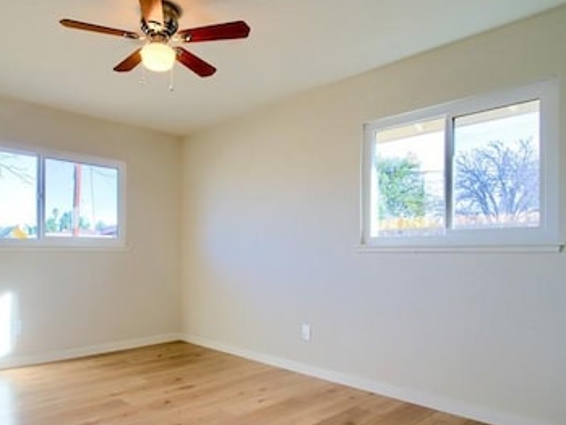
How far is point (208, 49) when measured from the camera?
294 centimetres

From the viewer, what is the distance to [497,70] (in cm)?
293

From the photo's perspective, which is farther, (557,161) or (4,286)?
(4,286)

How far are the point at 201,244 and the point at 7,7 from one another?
294cm

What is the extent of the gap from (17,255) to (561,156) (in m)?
4.11

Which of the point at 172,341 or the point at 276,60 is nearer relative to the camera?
the point at 276,60

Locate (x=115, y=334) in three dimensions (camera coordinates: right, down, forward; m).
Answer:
(-1.80, 1.32, 4.16)

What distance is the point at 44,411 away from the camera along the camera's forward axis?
95.1 inches

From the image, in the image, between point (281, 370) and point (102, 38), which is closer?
point (102, 38)

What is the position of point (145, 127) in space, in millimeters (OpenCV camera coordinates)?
(-1570, -936, 4592)

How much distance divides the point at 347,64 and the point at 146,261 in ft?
9.36

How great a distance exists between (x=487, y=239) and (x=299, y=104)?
1.91 m

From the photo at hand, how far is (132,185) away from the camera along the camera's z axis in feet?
14.6

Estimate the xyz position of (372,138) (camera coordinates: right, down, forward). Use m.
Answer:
(0.65, -0.55, 3.49)

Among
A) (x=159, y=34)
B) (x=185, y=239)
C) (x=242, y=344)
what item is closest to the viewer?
(x=159, y=34)

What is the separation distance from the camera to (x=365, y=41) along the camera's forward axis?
9.83 ft

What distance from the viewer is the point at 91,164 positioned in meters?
4.15

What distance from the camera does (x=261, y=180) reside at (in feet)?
13.6

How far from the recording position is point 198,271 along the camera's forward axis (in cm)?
470

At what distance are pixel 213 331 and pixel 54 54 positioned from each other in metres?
3.04

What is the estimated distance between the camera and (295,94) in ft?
12.8

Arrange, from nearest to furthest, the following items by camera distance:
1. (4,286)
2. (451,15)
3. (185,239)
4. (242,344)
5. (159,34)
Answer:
(159,34) → (451,15) → (4,286) → (242,344) → (185,239)

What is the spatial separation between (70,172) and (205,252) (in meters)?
1.65
